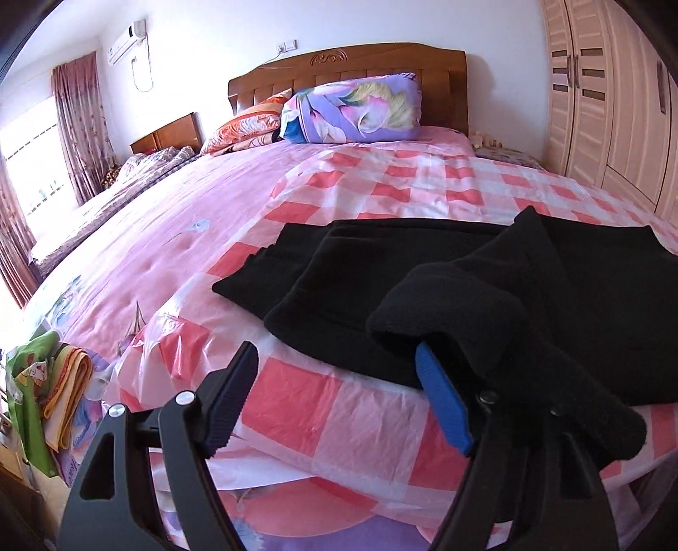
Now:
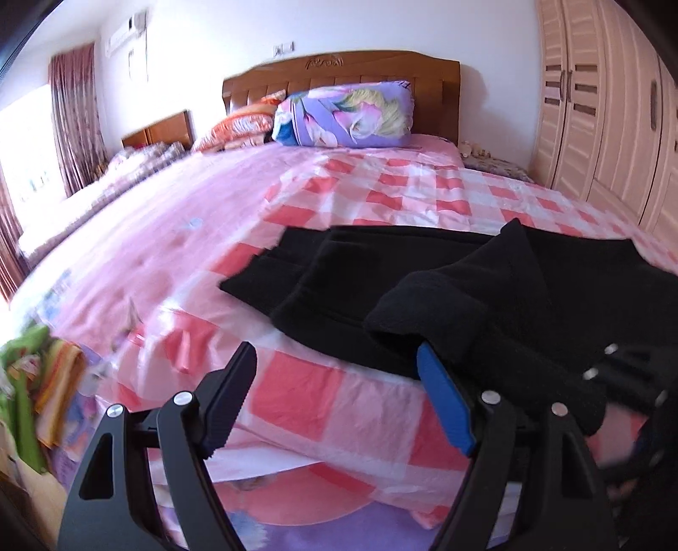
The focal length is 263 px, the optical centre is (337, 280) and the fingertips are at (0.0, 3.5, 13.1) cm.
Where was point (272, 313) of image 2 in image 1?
[266, 316]
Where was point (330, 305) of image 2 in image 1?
[328, 307]
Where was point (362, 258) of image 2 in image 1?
[365, 254]
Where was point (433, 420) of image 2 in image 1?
[438, 435]
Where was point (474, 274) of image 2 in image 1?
[489, 268]
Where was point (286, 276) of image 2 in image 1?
[283, 276]
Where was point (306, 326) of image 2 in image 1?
[302, 330]
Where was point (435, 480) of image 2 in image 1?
[439, 501]
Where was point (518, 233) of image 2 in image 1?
[534, 222]
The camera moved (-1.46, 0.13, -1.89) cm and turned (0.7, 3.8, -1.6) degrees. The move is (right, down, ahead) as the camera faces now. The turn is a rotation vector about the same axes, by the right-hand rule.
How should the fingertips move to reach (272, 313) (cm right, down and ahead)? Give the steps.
Match in image 1: (266, 316)
Lens distortion: small
With the camera's turn undone = (266, 316) rotated by (-0.7, -3.8, 1.6) degrees = (246, 318)
Parallax in x = 246 - 272 = -26 px
Pixels from centre = 246 - 337 = -91 px
Depth = (focal length * move right - pixels from centre * move ahead) / parallax = (263 * (-1.46) - (-91) * (-1.89)) / (-26) = (-383.98 - 171.99) / (-26) = -555.97 / (-26) = 21.4 cm
Right of the camera: about -5.5 cm
Down from the camera: about 2.8 cm
Offset = (right, down, depth) - fingertips = (-5.5, 2.8, 21.4) - (0.0, 3.5, 13.1) = (-5.5, -0.7, 8.3) cm
Between the fingers? no
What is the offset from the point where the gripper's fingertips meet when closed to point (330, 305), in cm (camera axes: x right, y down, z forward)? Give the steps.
Match in image 1: (328, 307)
Lens distortion: small
With the camera's turn undone = (328, 307) rotated by (-0.7, -3.8, 1.6) degrees = (310, 310)
Parallax in x = 310 - 330 = -20 px
Pixels from centre = 310 - 337 = -27 px
Depth = (focal length * move right - pixels from centre * move ahead) / parallax = (263 * (-1.46) - (-27) * (-1.89)) / (-20) = (-383.98 - 51.03) / (-20) = -435.01 / (-20) = 21.8 cm
Right of the camera = (x - centre x) * depth / focal length = (330 - 337) * 21.8 / 263 = -0.6 cm
Down from the camera = (y - centre y) * depth / focal length = (305 - 280) * 21.8 / 263 = 2.1 cm
Offset = (right, down, depth) - fingertips = (-0.6, 2.1, 21.8) - (0.0, 3.5, 13.1) = (-0.6, -1.4, 8.7) cm
Between the fingers? no
